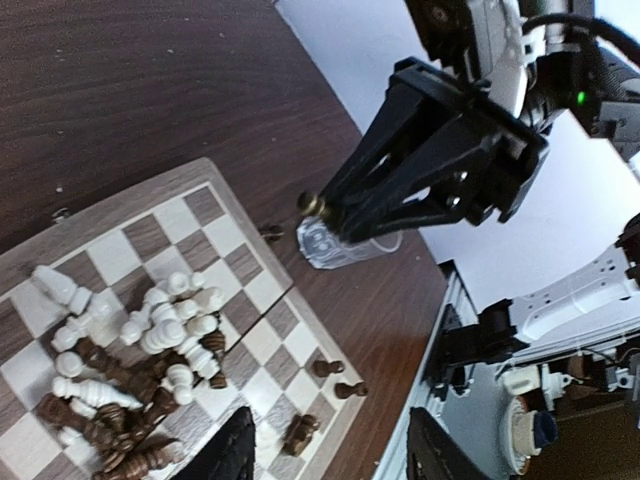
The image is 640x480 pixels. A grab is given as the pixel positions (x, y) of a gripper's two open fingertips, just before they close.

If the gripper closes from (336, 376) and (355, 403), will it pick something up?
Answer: Yes

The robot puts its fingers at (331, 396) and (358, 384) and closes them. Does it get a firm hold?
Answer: Yes

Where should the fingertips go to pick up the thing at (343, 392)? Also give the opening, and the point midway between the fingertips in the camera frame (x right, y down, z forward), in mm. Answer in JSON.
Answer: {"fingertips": [[337, 402], [352, 379]], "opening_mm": 32, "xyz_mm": [16, 135, 303]}

